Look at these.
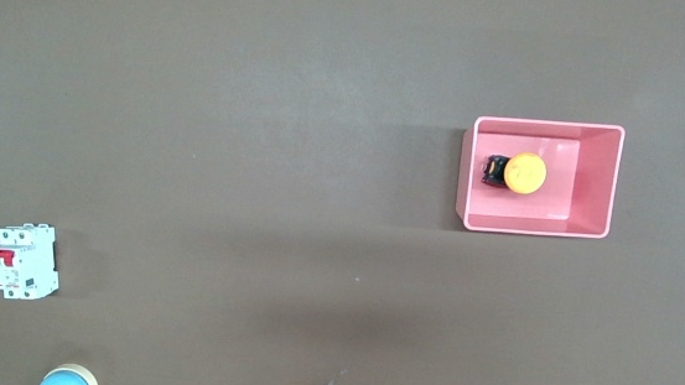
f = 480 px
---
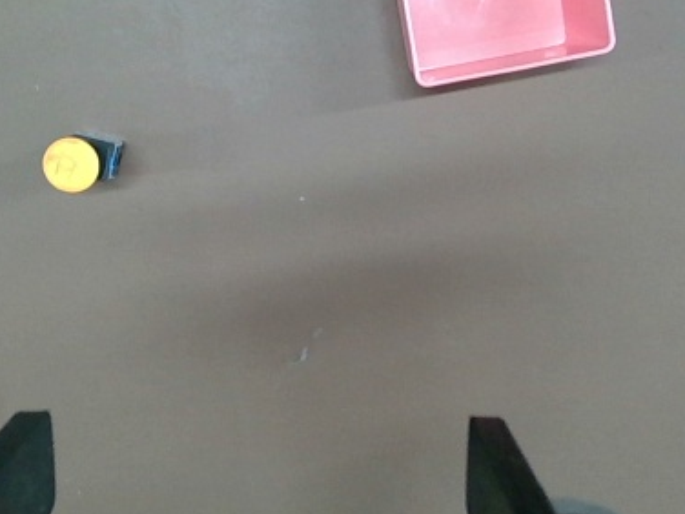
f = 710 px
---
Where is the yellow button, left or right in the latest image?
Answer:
left
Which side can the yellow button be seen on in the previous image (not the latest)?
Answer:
right
